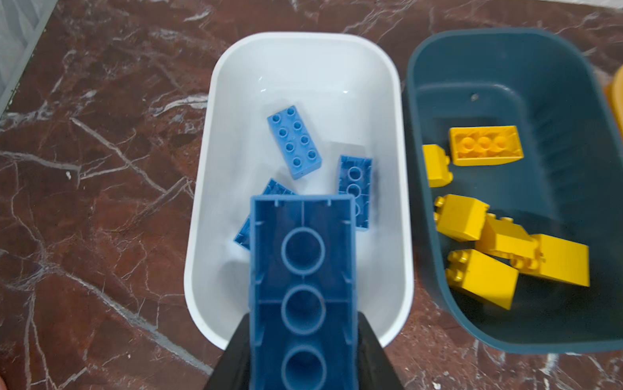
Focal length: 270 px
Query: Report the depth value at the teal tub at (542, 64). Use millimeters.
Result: The teal tub at (542, 64) sits about 257 mm away.
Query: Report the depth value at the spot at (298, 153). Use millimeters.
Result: The spot at (298, 153) sits about 259 mm away.
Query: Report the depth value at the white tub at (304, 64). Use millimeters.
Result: The white tub at (304, 64) sits about 262 mm away.
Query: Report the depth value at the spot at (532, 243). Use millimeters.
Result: The spot at (532, 243) sits about 233 mm away.
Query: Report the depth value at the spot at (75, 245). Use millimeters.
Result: The spot at (75, 245) sits about 258 mm away.
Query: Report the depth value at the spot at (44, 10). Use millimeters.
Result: The spot at (44, 10) sits about 370 mm away.
